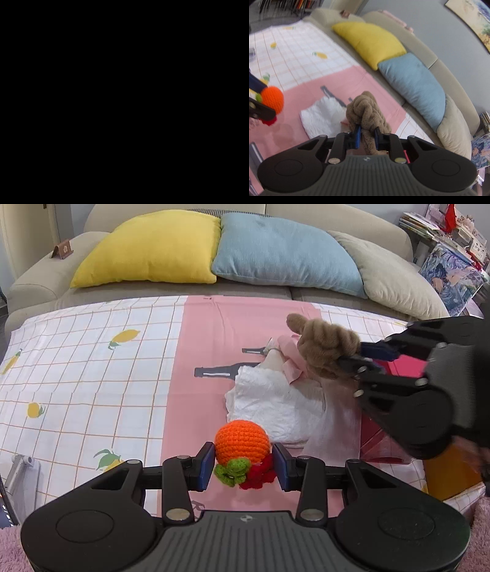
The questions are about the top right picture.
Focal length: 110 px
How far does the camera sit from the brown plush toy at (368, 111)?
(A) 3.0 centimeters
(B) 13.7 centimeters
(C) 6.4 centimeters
(B) 13.7 centimeters
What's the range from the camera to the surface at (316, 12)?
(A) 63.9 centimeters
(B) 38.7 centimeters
(A) 63.9 centimeters
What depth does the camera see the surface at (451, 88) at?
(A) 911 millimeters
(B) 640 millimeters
(A) 911 millimeters
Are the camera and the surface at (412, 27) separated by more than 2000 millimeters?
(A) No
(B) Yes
(A) No
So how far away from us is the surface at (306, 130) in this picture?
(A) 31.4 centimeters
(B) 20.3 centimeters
(B) 20.3 centimeters
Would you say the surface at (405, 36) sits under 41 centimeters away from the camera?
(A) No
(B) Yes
(A) No
